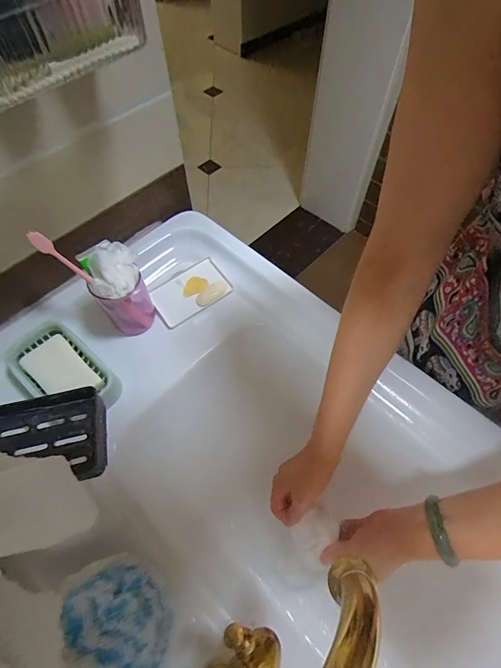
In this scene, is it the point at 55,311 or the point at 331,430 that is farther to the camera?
the point at 55,311

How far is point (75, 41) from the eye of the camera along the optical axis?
31.9 centimetres

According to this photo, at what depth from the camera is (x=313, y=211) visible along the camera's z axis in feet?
5.736

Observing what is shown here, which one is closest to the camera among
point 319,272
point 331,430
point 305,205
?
point 331,430

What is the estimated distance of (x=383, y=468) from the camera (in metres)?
0.484

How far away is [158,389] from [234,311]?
160 mm

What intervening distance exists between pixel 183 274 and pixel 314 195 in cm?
137.2

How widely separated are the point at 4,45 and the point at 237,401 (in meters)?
0.445

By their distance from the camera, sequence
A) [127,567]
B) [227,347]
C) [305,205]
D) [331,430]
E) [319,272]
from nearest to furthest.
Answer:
[127,567], [331,430], [227,347], [319,272], [305,205]

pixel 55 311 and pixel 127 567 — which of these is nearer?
pixel 127 567

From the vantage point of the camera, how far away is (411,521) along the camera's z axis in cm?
36.3

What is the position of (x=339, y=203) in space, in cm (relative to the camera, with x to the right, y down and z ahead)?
(45.1, -65.9, 175.2)

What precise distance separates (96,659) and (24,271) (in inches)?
16.87

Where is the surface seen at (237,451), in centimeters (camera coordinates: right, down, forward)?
(-2.0, 18.5, 53.0)

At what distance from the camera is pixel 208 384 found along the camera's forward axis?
515mm

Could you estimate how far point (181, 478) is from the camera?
1.634ft

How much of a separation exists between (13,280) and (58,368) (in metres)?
0.129

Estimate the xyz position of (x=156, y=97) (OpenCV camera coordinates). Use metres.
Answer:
(-0.122, -0.308, 0.465)

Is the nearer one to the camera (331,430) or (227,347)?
(331,430)

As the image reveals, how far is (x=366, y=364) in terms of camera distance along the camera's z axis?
393 millimetres

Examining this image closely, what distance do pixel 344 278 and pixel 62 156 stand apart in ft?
4.385

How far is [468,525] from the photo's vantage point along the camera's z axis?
314 mm

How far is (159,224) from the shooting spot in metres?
0.590
